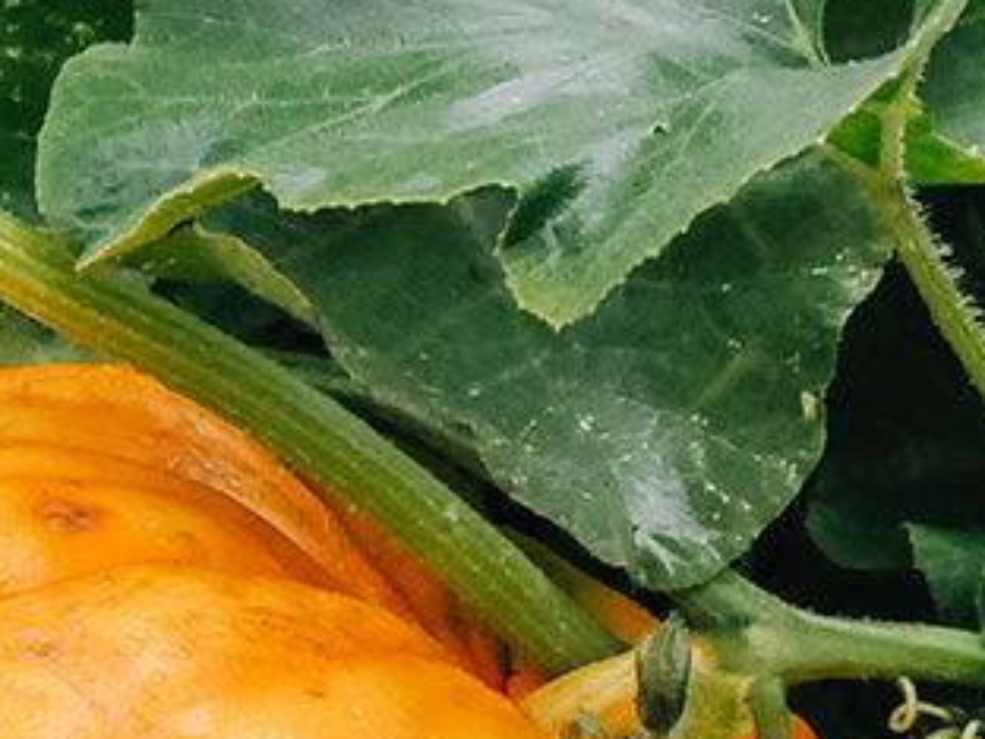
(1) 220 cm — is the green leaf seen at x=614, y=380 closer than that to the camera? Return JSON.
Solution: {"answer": true}
